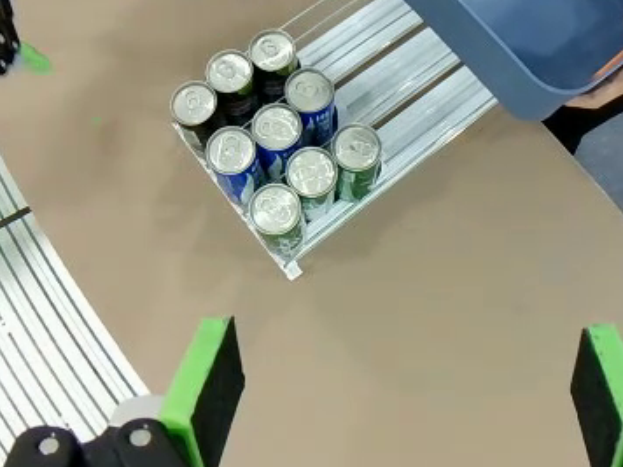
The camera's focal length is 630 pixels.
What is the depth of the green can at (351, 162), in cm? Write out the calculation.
True size: about 4.4 cm
Opposite edges: (336, 162), (380, 162)
Size in the image = 380 - 336 = 44 px
Depth = focal length * true size / size in the image = 630 * 4.4 / 44 = 63.0 cm
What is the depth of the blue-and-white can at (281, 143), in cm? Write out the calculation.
True size: about 4.4 cm
Opposite edges: (256, 143), (300, 143)
Size in the image = 300 - 256 = 44 px
Depth = focal length * true size / size in the image = 630 * 4.4 / 44 = 63.0 cm
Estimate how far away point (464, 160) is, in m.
0.787
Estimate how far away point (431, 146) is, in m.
0.785
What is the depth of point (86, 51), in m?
0.792
